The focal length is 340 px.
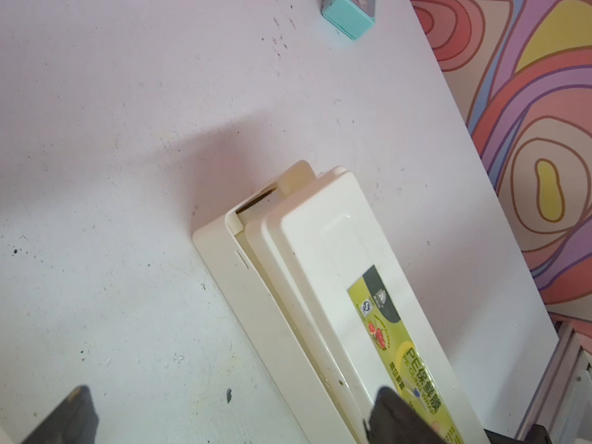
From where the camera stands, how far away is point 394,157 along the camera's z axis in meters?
0.455

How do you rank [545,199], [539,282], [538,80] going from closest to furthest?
[538,80] → [545,199] → [539,282]

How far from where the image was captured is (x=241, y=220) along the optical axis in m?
0.232

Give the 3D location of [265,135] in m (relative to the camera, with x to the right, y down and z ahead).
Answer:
(-0.031, -0.078, 0.330)

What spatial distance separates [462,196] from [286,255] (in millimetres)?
406

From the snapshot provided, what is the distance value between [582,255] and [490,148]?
0.638ft

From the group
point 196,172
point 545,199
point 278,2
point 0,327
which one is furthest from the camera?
point 545,199

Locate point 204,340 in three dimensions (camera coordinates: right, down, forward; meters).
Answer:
(-0.070, 0.084, 0.253)

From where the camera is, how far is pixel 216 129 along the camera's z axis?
0.967 ft

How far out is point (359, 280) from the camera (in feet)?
0.771

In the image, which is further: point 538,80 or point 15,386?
point 538,80

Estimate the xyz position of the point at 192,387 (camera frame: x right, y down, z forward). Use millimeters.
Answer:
(-76, 112, 242)

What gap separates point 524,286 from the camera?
59.2 centimetres

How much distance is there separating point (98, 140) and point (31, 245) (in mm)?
83

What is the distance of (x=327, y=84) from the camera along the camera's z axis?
402mm

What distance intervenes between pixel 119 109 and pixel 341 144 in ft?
0.789

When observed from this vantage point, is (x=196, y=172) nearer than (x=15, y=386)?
No

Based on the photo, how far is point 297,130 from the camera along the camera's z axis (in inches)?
14.12

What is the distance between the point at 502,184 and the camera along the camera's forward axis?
0.647 metres

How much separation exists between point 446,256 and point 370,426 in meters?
0.413

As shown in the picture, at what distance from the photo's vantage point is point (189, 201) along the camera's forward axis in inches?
10.46

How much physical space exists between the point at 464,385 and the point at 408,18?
472 mm

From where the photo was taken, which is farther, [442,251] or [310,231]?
[442,251]
